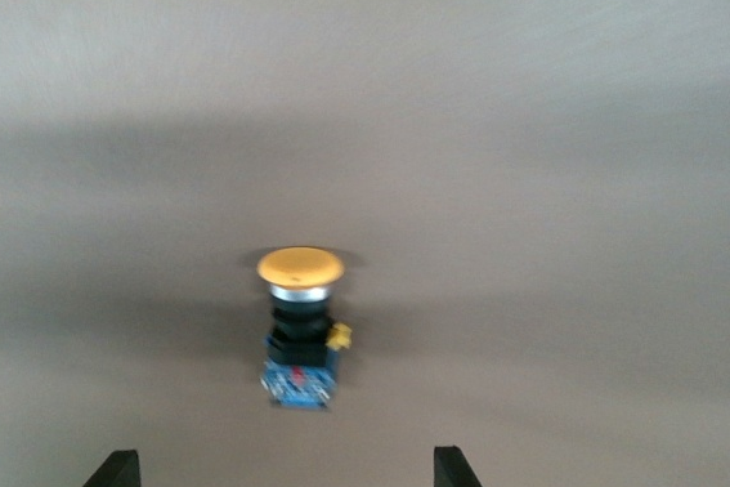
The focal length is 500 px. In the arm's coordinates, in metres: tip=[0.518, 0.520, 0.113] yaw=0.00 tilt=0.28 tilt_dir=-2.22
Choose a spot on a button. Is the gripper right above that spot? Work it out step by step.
Button: pixel (298, 331)
Where the gripper would land: (333, 319)
Gap right in the image ≈ -0.017 m
Gap up in the image ≈ -0.001 m
Image right, in the arm's axes = (cos(yaw), sin(yaw)) = (cos(0.00), sin(0.00)) = (1.000, 0.000)
Image up, in the arm's axes = (-sin(yaw), cos(yaw)) = (0.000, 1.000)
Move = gap right * image right + gap up * image up = -0.017 * (1.000, 0.000) + (-0.001) * (0.000, 1.000) = (-0.017, -0.001) m
Goal = tip + move = (0.518, 0.520) + (-0.017, -0.001) = (0.501, 0.519) m
Length of the move = sqrt((-0.017)^2 + (-0.001)^2) = 0.017 m
Lined up (within 0.02 m)? 0.017 < 0.02, so yes
